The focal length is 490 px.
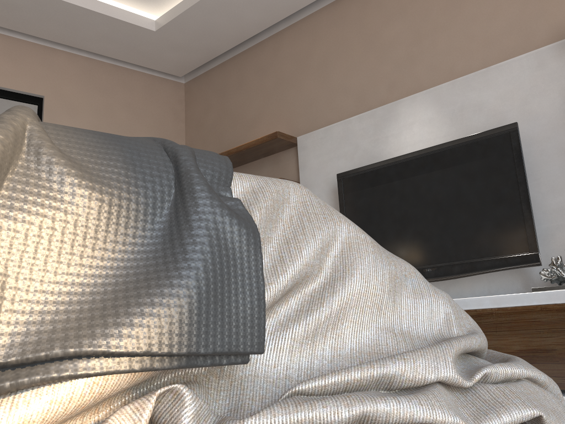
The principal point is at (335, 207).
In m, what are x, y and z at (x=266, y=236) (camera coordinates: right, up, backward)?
(-0.08, -0.03, -0.57)

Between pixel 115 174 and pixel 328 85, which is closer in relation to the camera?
pixel 115 174

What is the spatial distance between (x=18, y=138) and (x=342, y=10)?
3229 millimetres

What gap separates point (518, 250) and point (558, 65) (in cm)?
94

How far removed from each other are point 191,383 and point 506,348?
178 cm

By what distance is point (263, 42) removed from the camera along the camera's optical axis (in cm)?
381

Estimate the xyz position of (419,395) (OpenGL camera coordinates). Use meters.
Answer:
(0.08, -0.18, -0.47)

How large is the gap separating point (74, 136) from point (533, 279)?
2259mm

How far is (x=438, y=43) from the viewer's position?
286cm

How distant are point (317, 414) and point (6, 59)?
4.02 meters

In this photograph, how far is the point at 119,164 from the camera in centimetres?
47

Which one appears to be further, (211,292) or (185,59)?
(185,59)

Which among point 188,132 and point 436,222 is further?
point 188,132

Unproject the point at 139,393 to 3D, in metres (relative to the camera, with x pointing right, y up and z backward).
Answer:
(-0.18, -0.17, -0.44)

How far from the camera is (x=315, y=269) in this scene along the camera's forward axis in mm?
582

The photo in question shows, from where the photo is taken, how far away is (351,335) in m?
0.57

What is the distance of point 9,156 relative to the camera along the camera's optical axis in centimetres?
39

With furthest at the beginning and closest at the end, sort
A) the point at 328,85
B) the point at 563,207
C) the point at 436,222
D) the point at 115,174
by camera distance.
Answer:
1. the point at 328,85
2. the point at 436,222
3. the point at 563,207
4. the point at 115,174

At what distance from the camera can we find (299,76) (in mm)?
3527

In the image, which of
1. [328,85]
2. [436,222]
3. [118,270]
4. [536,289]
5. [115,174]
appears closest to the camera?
[118,270]

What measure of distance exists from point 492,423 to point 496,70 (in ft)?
7.89

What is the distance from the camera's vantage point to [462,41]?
2770 millimetres

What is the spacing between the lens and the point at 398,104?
2.93 meters
